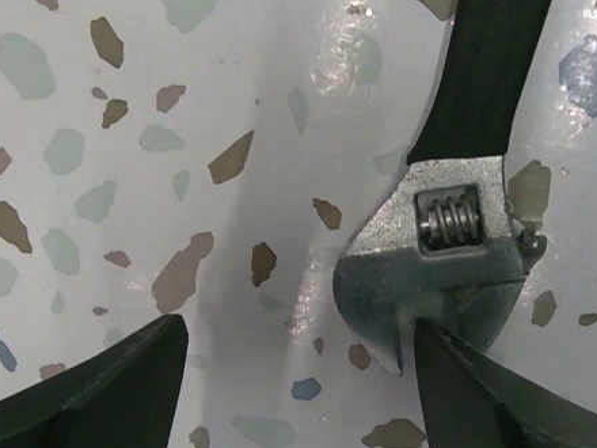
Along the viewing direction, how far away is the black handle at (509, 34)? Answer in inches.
4.9
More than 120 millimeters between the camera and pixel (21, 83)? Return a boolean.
True
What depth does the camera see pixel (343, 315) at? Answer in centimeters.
14.4
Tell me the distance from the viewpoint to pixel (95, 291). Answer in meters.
0.171
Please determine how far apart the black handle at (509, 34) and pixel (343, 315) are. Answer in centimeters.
8.2
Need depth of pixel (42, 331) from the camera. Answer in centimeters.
17.9
